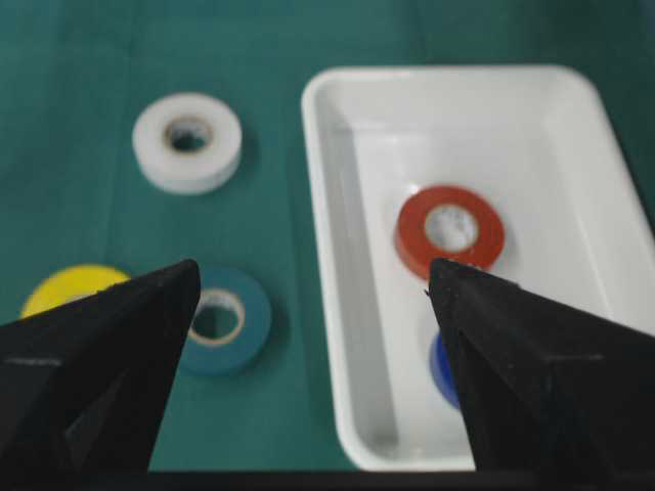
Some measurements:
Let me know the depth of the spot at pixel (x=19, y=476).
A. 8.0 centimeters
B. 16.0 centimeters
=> A
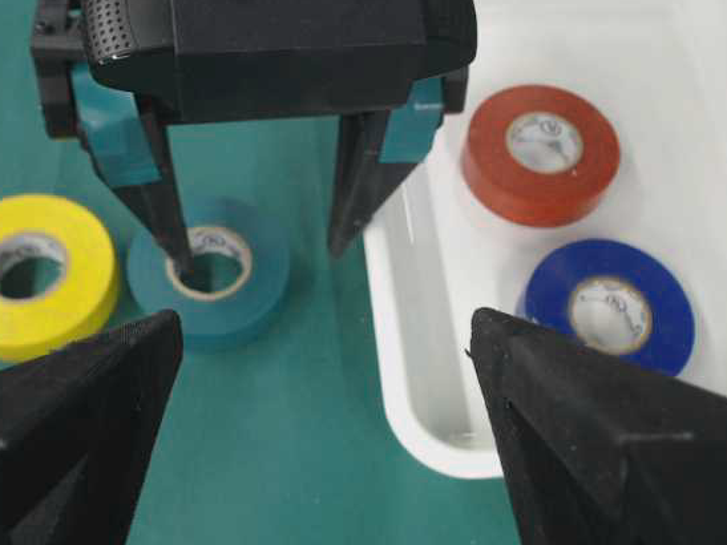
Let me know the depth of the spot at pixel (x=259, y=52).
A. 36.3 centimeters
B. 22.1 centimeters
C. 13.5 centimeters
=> B
